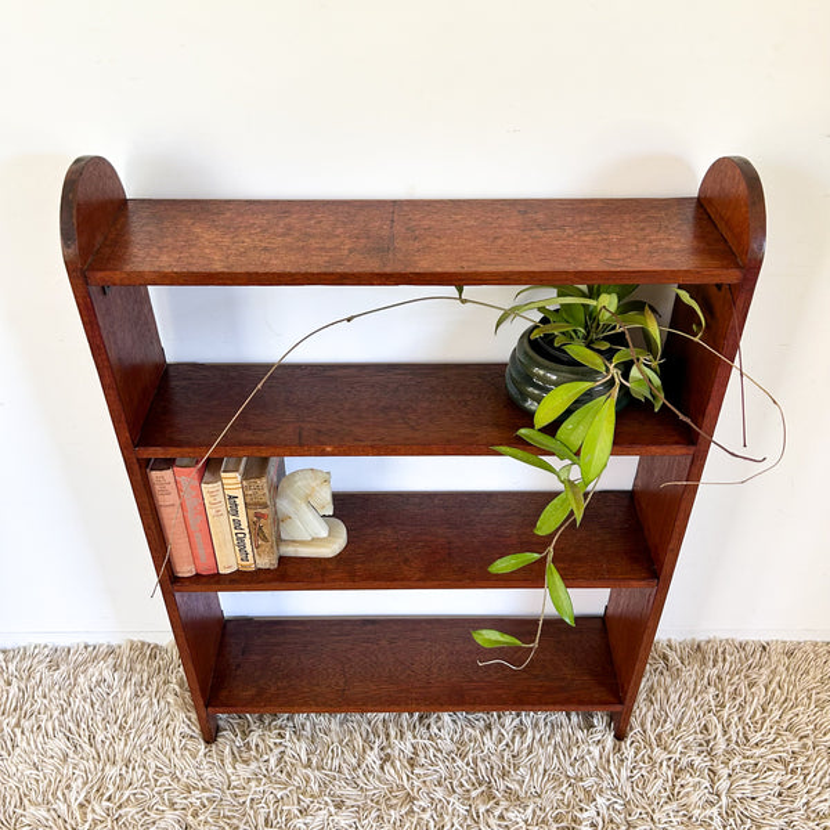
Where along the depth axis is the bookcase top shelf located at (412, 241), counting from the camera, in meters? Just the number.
1.478

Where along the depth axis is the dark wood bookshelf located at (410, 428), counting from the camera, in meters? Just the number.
1.580

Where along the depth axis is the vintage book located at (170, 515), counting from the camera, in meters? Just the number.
1.658

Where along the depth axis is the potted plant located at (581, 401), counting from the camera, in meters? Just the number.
1.549

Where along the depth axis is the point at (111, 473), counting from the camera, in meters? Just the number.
1.844

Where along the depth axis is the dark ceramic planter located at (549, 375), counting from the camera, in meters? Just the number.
1.539

